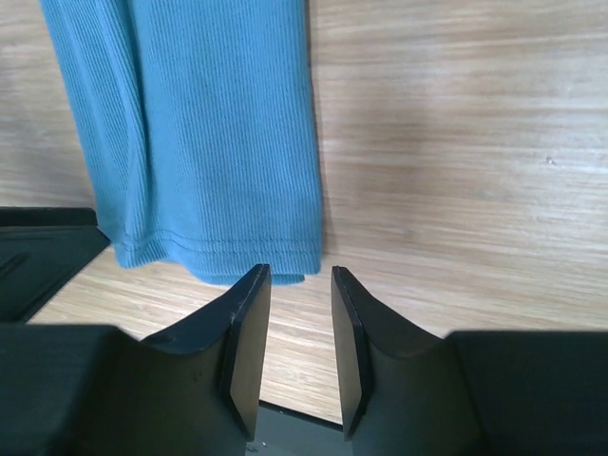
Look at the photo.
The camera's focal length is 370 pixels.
is pixel column 410, row 259 further away than 30 cm from cam
Write 1 for yes and 0 for no.
0
Pixel column 432, row 172 vs pixel column 106, row 296: is the first one farther from the camera? Write 1 for yes and 0 for no.
0
Which is more close to camera, pixel column 519, row 117 or pixel column 308, row 333?
Between pixel column 519, row 117 and pixel column 308, row 333, the one closer to the camera is pixel column 519, row 117.
Camera-to-pixel column 315, row 260 range?
Pixel column 315, row 260 is at a depth of 17.5 cm.
